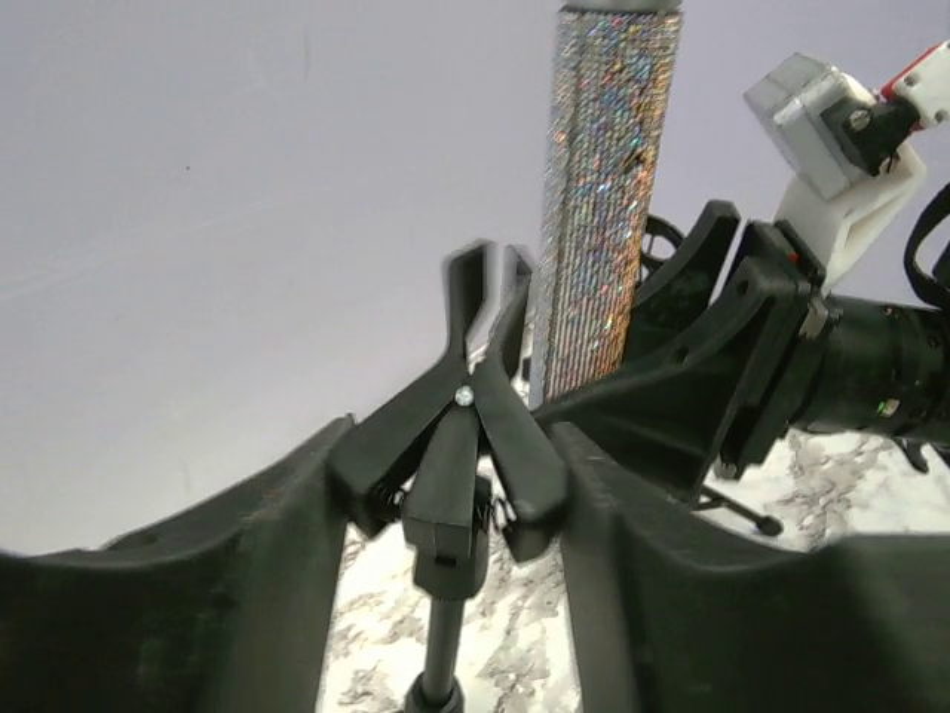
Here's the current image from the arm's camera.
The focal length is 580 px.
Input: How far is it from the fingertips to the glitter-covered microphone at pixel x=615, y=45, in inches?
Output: I estimate 4.7in.
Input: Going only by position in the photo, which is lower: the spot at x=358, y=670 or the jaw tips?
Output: The spot at x=358, y=670 is lower in the photo.
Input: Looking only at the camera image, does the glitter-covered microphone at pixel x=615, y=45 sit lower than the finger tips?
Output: No.
